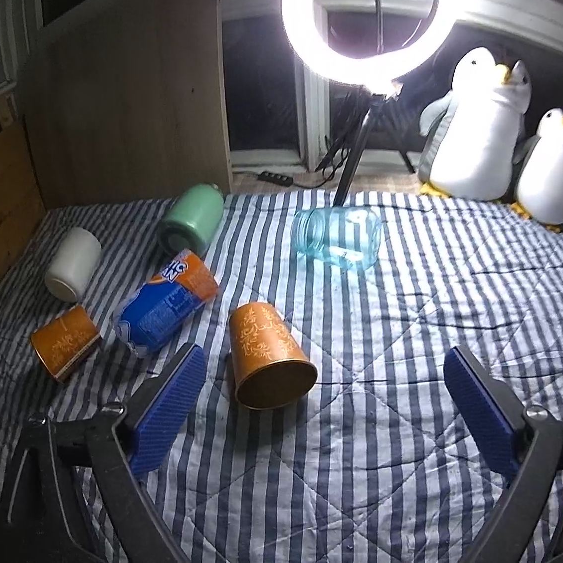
Operator: If I want a cropped picture showing the orange cup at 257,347 without the plastic bottle at 345,237, should I cut from the left or right side?
Robot: Right.
Operator: If paint floods the photo upward from the bottom, does the orange cup stay clear of it longer than the plastic bottle at 345,237?
Robot: No.
Operator: With x counting up from the image's left edge, would assigning the plastic bottle at 345,237's x to the orange cup by mistake give an x that is too large or too small?
Robot: Too large.
Operator: Assuming identical actual sizes, which would cover more pixels: the plastic bottle at 345,237 or the orange cup?
Robot: The orange cup.
Operator: After turning the picture upside down, would the plastic bottle at 345,237 end up nearer the top edge than the orange cup?
Robot: No.
